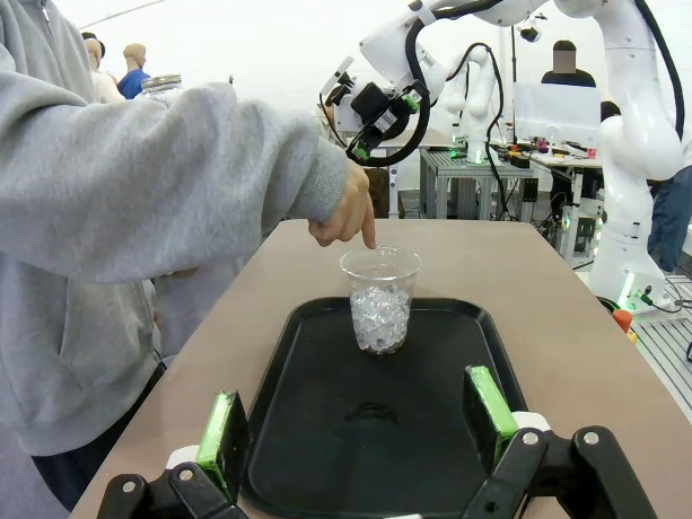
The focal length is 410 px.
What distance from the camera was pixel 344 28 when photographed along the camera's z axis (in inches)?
130.15

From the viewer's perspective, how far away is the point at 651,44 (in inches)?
20.12

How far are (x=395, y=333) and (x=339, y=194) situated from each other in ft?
0.562

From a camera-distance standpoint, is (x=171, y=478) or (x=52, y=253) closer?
(x=171, y=478)

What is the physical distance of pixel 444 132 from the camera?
306.3 centimetres

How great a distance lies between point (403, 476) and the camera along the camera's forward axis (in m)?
0.308

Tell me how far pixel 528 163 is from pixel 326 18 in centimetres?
228.5

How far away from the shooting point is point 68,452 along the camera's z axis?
0.421 metres

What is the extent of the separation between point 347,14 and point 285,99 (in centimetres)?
100.3

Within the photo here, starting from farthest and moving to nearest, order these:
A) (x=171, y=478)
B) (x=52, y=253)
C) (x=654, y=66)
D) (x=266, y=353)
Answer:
(x=654, y=66)
(x=266, y=353)
(x=52, y=253)
(x=171, y=478)

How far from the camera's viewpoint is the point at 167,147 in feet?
0.877

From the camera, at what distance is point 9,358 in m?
0.328

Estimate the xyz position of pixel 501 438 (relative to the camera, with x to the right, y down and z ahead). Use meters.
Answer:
(0.043, 0.049, 0.100)

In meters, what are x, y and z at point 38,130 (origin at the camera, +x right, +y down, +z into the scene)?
(-0.237, -0.101, 0.242)

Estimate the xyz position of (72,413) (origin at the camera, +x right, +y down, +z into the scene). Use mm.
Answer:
(-338, 190, 401)

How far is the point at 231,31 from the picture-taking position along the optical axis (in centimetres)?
337.9

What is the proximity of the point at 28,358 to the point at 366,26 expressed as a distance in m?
3.714

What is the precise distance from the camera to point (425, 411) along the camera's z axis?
37.9 centimetres

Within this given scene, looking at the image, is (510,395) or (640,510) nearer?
(640,510)

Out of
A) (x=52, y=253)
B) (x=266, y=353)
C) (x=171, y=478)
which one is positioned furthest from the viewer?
(x=266, y=353)

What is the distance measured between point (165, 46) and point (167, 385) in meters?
4.139

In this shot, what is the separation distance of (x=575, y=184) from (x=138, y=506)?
271.9 cm
